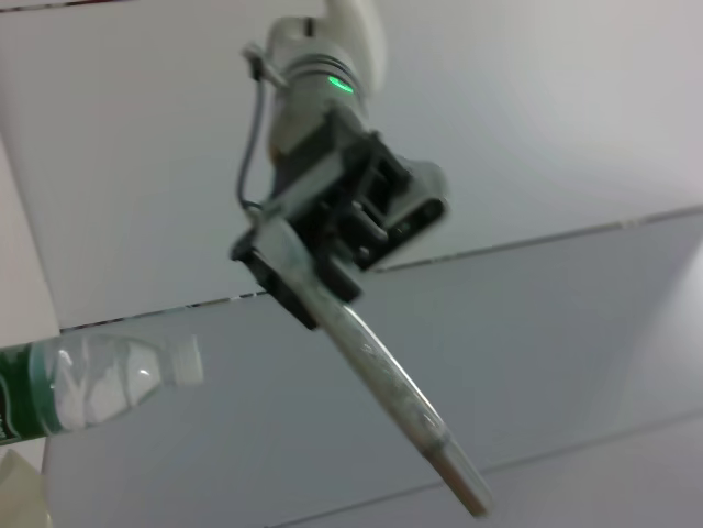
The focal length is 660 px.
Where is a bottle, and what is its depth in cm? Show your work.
Position in the image: (71, 382)
Edge pixels: (87, 335), (104, 420)
Span in pixels = √((104 - 87)² + (420 - 335)²) = 87 px
True span ≈ 5.3 cm
Depth = focal length · true span / span in pixels = 660 · 5.3 / 87 = 40.2 cm
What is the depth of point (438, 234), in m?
0.991
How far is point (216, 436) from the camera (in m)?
0.719
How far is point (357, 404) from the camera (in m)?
0.753
